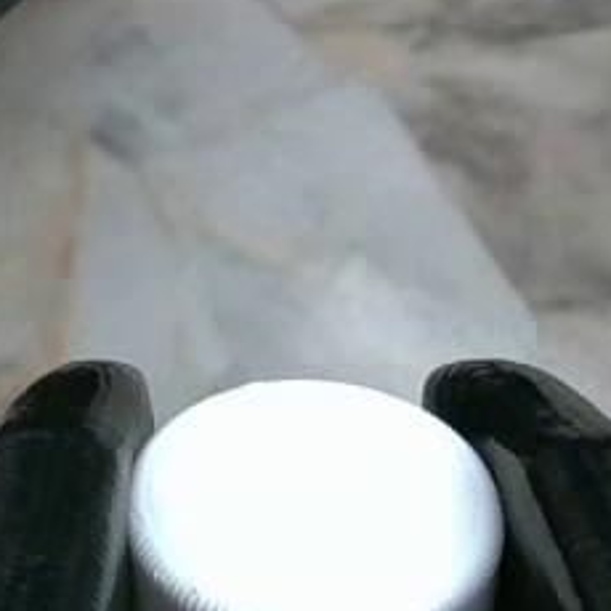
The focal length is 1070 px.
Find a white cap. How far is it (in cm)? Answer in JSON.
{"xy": [317, 527], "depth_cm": 7.4}
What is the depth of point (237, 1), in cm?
102.3
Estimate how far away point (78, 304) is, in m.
0.880
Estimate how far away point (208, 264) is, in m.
0.891
